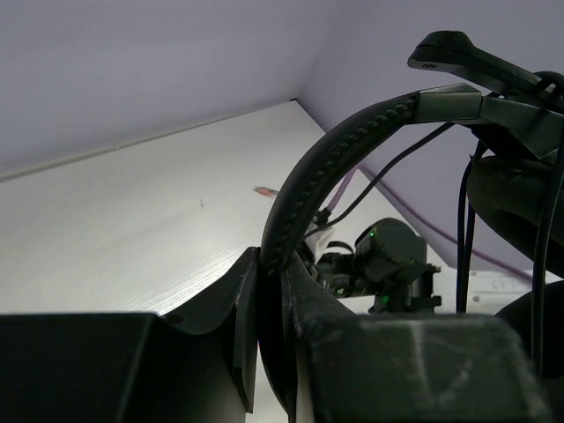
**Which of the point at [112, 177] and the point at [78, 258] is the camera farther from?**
The point at [112, 177].

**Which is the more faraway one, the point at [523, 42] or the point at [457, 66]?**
The point at [523, 42].

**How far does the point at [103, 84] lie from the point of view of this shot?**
59.0 cm.

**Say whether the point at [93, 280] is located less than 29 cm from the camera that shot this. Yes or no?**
No.

